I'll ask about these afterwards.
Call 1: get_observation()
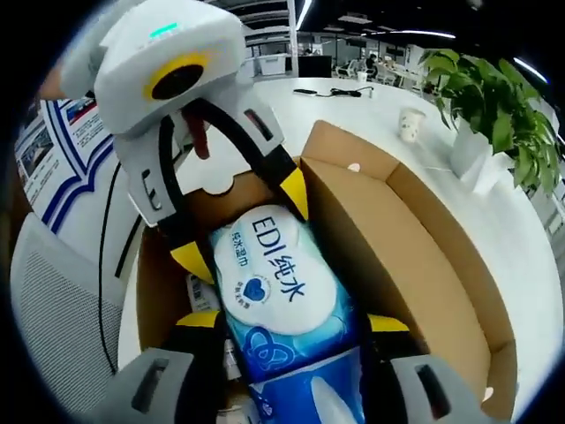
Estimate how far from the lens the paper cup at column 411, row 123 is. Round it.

Approximately 32 centimetres

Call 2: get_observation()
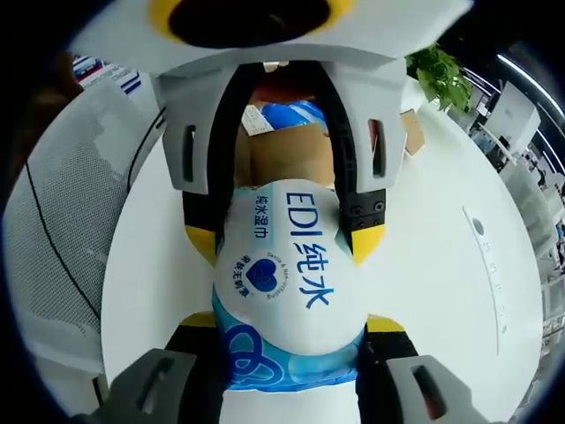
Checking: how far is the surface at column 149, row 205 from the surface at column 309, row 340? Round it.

Approximately 24 centimetres

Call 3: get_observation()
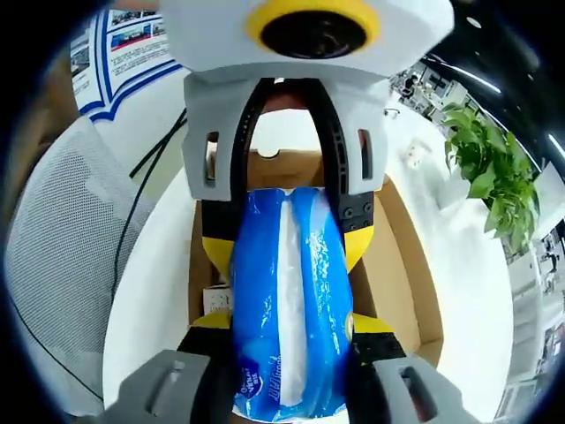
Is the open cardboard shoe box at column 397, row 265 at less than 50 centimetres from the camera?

Yes

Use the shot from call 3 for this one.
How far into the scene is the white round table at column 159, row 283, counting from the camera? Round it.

Approximately 19 centimetres

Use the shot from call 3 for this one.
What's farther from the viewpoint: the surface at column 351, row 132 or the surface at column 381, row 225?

The surface at column 381, row 225

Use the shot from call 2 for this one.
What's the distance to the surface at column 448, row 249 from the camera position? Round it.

Approximately 19 centimetres

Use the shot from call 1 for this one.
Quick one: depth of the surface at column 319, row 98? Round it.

Approximately 56 centimetres

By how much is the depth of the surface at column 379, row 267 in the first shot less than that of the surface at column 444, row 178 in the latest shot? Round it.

41 centimetres

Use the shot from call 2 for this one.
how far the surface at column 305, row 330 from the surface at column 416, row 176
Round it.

Approximately 31 centimetres

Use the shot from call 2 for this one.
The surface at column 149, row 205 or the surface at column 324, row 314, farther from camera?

The surface at column 149, row 205

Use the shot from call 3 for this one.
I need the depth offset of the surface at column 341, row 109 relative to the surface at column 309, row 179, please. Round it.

Approximately -20 centimetres

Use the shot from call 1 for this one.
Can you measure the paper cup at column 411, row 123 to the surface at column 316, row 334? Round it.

Approximately 46 centimetres

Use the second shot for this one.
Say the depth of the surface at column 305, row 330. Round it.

Approximately 7 centimetres

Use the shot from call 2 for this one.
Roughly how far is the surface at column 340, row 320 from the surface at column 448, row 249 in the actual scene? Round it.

Approximately 23 centimetres

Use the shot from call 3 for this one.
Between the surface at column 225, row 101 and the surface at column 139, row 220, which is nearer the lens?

The surface at column 225, row 101

